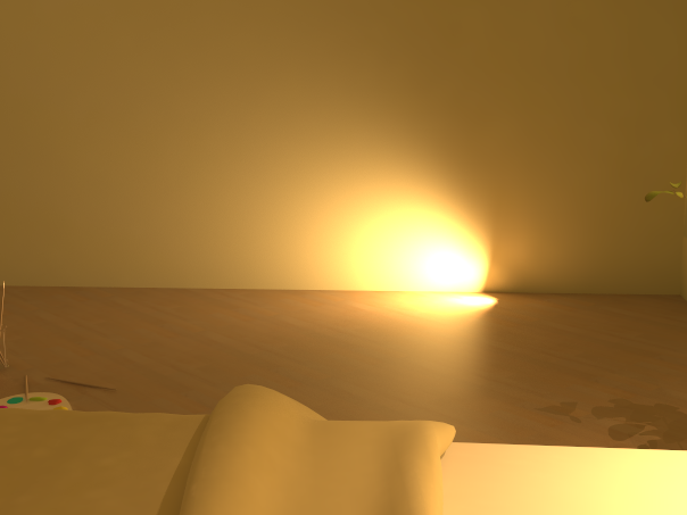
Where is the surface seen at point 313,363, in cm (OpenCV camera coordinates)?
(-11, 39, 378)

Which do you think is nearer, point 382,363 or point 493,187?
point 382,363

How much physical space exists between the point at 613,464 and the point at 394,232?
2.93m

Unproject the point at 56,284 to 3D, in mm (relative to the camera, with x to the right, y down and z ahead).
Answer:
(-1446, 139, 4984)

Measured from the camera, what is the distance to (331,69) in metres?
4.68

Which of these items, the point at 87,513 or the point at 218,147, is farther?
the point at 218,147

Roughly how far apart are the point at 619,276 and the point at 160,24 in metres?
2.44

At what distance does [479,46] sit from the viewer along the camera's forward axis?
15.2 ft

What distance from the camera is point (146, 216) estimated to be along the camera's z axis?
4881mm

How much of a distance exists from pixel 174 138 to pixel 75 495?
10.7 feet

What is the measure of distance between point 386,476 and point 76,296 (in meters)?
3.33

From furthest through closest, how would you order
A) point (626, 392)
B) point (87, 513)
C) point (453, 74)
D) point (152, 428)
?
point (453, 74), point (626, 392), point (152, 428), point (87, 513)

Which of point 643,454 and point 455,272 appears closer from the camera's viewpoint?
point 643,454

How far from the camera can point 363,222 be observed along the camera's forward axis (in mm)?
4820

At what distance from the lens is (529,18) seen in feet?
15.0

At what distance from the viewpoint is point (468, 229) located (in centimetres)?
480

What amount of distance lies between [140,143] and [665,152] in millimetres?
2427

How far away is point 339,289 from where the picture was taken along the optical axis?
490 cm

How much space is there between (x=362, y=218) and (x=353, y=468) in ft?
10.0

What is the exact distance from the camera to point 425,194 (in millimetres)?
4777

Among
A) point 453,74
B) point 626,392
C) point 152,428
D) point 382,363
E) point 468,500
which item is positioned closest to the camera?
point 468,500

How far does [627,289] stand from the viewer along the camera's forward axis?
481 centimetres

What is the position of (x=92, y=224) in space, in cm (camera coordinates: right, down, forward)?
(-124, -16, 490)
